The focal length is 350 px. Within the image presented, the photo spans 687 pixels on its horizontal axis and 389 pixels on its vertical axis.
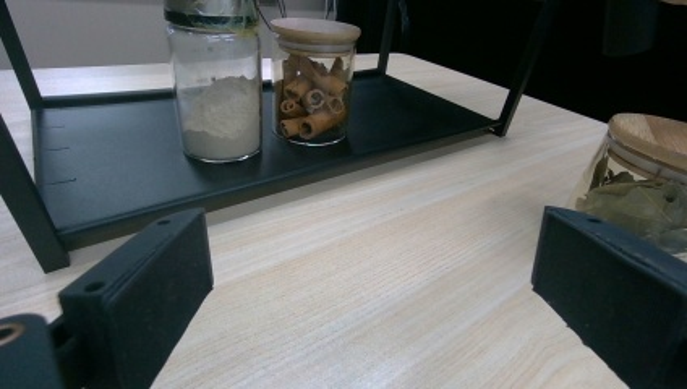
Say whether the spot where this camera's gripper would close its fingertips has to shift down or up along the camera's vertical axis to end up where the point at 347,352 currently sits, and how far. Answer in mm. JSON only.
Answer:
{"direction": "down", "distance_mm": 61}

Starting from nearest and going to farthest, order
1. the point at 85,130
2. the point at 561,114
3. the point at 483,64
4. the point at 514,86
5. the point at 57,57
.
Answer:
the point at 85,130
the point at 514,86
the point at 561,114
the point at 483,64
the point at 57,57

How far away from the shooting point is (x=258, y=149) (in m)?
0.28

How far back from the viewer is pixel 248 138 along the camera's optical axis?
0.852 feet

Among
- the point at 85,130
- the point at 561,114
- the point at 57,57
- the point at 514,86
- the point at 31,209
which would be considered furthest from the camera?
the point at 57,57

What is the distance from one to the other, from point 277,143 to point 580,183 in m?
0.22

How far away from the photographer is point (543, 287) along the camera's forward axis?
9.2 cm

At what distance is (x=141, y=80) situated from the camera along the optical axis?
17.33 inches

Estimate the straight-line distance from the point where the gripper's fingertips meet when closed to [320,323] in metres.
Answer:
0.07

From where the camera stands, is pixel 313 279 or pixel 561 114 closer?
pixel 313 279

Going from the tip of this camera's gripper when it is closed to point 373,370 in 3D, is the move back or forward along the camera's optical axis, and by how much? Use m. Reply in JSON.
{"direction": "forward", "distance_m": 0.034}

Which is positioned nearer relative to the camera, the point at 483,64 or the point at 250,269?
the point at 250,269

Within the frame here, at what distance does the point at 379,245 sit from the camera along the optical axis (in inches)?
8.50

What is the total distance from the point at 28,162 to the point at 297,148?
0.20m

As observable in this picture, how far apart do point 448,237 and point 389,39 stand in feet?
1.16

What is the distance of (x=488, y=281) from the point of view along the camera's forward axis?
19.8 centimetres

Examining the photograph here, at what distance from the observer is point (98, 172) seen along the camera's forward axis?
0.759 ft

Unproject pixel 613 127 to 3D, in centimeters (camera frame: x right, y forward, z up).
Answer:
(14.4, 18.6, 3.6)

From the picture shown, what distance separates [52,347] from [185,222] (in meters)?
0.04

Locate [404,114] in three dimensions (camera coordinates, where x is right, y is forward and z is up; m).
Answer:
(0.069, 0.401, 0.092)

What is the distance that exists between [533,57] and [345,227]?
24.9 centimetres

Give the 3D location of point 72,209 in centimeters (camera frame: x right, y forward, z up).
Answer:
(-15.3, 19.7, -0.8)

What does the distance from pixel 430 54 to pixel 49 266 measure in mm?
1210

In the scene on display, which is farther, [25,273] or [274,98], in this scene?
[274,98]

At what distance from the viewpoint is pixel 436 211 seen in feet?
0.83

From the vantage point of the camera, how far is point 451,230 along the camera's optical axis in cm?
23.5

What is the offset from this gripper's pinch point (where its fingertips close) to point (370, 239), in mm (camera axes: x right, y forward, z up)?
(7, 106, -20)
